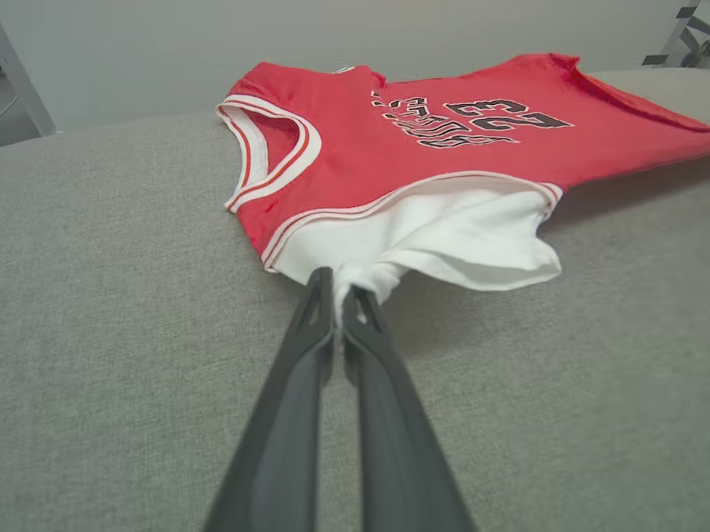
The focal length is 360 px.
pixel 200,344 depth value = 177 millimetres
3D dist pixel 462,32 to pixel 29,480 = 745 millimetres
nearer item, pixel 13,246 vs pixel 395,379 = pixel 395,379
depth of pixel 29,480 = 134 millimetres
pixel 395,379 → pixel 200,344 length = 138 millimetres
pixel 462,32 depth (from camera) = 604 millimetres
lens-to-pixel 681,470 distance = 166 millimetres
direct distance pixel 13,246–pixel 681,470 = 389 millimetres
